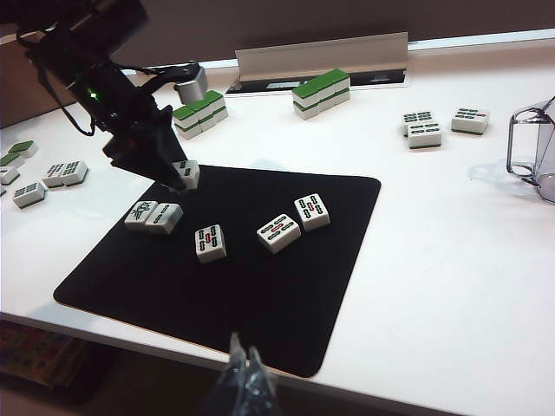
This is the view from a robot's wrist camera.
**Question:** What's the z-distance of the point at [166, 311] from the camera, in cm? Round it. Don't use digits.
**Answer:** Forty-five centimetres

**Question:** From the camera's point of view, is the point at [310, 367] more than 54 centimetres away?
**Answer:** No

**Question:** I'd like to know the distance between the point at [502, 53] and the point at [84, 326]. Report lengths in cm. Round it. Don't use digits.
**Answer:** Eighty centimetres

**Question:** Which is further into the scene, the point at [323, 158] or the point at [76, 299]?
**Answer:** The point at [323, 158]

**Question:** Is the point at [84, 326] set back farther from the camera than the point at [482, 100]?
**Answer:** No

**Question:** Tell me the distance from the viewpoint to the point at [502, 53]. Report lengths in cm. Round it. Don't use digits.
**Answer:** Seventy-two centimetres

